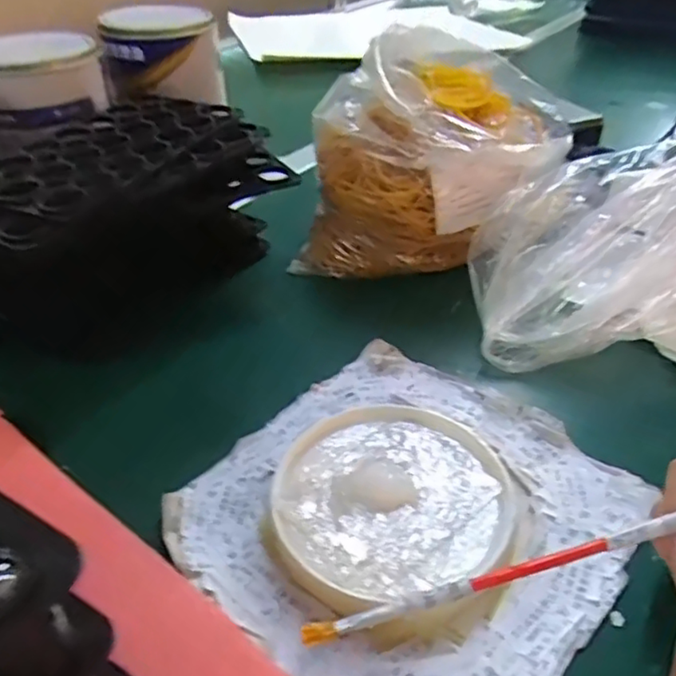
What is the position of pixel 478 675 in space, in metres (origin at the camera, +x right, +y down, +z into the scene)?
(0.058, 0.140, 0.261)

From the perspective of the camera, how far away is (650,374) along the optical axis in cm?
41.5

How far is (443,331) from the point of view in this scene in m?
0.470

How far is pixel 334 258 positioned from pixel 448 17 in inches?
42.29

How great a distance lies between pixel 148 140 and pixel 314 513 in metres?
0.274

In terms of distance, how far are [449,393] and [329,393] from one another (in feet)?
0.251

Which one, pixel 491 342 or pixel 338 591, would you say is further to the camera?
pixel 491 342

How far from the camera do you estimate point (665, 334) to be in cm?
42.5

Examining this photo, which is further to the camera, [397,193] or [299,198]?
[299,198]

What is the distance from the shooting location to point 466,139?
42.0 centimetres

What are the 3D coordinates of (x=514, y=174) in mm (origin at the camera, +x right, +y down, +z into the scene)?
(132, -123, 463)

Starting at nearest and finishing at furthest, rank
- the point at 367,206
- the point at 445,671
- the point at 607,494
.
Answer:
the point at 445,671 → the point at 607,494 → the point at 367,206

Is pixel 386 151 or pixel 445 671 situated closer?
pixel 445 671

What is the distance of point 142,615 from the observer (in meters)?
0.274

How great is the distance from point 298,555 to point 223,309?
25.0 cm

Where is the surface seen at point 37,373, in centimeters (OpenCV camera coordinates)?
(-19.1, 2.3, 40.0)

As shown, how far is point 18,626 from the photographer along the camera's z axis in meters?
0.144

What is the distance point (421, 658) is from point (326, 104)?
1.246ft

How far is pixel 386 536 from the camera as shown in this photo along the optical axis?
0.989 ft

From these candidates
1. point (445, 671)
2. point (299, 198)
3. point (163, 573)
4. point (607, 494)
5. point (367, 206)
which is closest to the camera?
point (445, 671)

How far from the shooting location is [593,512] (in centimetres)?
32.2

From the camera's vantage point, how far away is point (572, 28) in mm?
1188

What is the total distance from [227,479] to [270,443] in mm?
34
